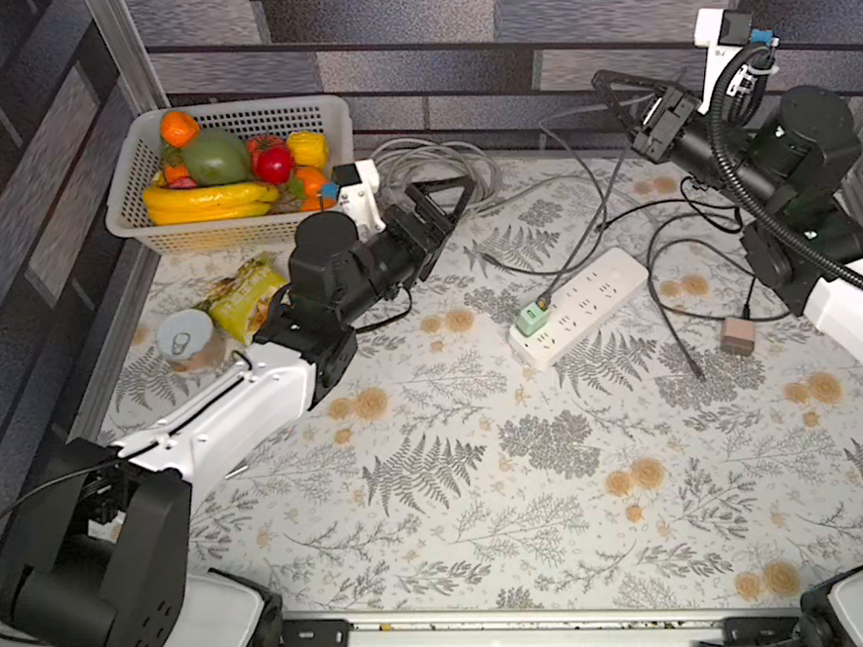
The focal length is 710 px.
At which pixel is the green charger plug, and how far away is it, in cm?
(529, 320), 94.1 cm
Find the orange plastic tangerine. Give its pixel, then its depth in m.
(178, 129), 1.109 m
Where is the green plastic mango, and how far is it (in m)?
(215, 156), 1.097 m
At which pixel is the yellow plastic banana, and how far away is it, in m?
(167, 203), 1.081 m
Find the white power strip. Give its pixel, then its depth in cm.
(618, 273), 106.0 cm
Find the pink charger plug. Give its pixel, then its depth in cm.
(738, 334), 98.1 cm
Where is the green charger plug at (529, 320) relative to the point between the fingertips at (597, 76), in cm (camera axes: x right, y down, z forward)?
-4.5, 26.9, 26.9
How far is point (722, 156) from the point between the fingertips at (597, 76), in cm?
14.2
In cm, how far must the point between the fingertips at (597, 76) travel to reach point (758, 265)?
22.8
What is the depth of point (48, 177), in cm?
91.1
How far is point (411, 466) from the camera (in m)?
0.89
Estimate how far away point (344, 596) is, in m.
0.80
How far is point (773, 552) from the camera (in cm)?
82.5
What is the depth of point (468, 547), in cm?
83.2
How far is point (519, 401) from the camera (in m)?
0.95
